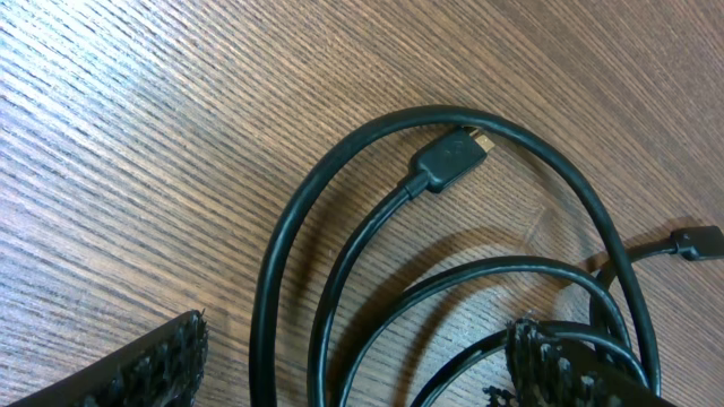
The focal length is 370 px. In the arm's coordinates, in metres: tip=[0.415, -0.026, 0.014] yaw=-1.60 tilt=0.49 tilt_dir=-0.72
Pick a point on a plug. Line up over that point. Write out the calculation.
Plug: pixel (699, 241)
Going straight down, the gripper lands at: (341, 310)
Offset right in the image ≈ 0.174 m
Offset up in the image ≈ 0.012 m
Image right, in the arm's axes = (cos(yaw), sin(yaw)) = (cos(-1.60), sin(-1.60)) = (-0.029, -1.000)
Image up, in the arm's axes = (-sin(yaw), cos(yaw)) = (1.000, -0.029)
Move = offset right × image right + offset up × image up = 0.174 × (-0.029, -1.000) + 0.012 × (1.000, -0.029) = (0.007, -0.174) m
Goal = tip + move = (0.415, -0.026) + (0.007, -0.174) = (0.422, -0.200) m
Length of the move = √(0.007² + (-0.174)²) = 0.174 m
Lined up before the move (within 0.02 m)? 0.174 ≥ 0.02, so no
